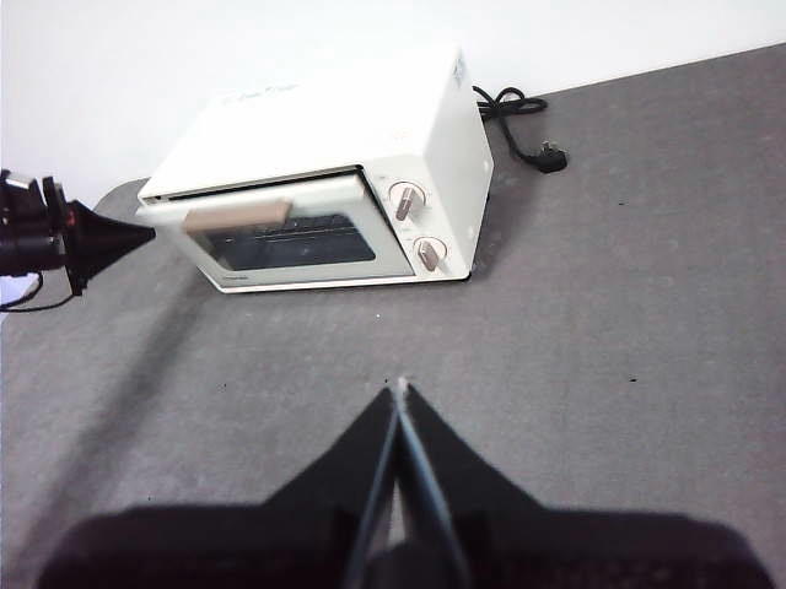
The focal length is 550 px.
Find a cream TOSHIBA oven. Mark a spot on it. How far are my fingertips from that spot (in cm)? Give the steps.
Where the fingertips would meet: pixel (402, 399), depth ≈ 13.4 cm
Cream TOSHIBA oven: pixel (345, 178), depth ≈ 55.2 cm
Ahead = object depth - fingertip depth = 55.2 - 13.4 = 41.8 cm
Right of the fingertips ≈ -5.7 cm
Down from the fingertips ≈ -14.0 cm
Straight-line distance = √(ahead² + right² + down²) = √(41.8² + (-5.7)² + (-14.0)²) = 44.4 cm
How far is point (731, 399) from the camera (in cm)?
46.9
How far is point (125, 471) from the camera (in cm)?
64.4
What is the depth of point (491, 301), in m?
0.629
